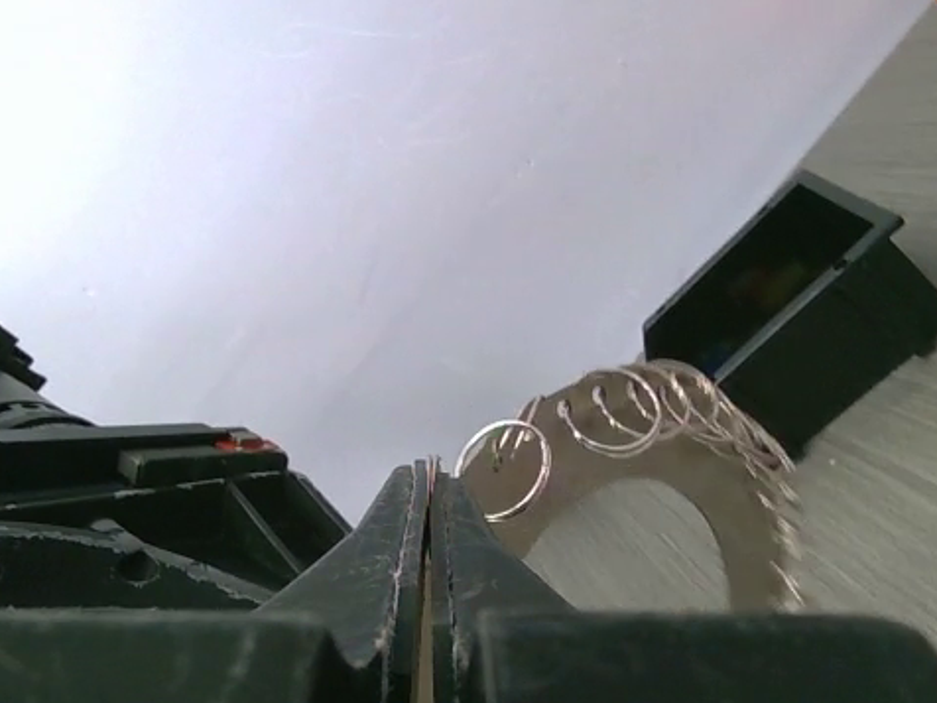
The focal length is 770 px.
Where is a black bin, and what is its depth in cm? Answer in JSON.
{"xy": [808, 308], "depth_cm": 40.2}
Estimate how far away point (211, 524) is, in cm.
21.7
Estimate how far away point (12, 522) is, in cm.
17.3
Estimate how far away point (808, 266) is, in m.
0.50
